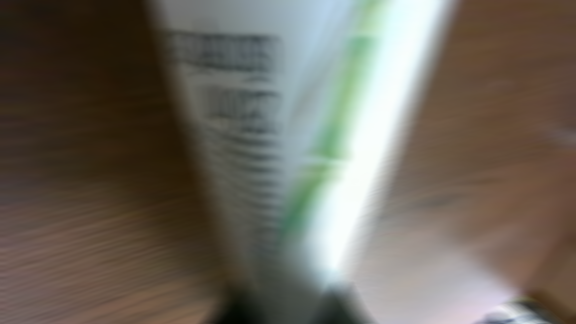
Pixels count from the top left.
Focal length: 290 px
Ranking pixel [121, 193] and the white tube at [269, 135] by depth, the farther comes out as pixel [121, 193].
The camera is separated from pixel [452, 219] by 21.3 cm.
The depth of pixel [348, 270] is 17.9 cm.
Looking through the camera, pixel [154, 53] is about 7.6 cm away.
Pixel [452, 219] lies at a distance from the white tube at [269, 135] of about 20.9 cm.
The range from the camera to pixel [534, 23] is 14.6 cm.
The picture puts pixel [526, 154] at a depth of 21.9 cm.
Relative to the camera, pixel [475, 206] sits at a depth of 22.2 cm.
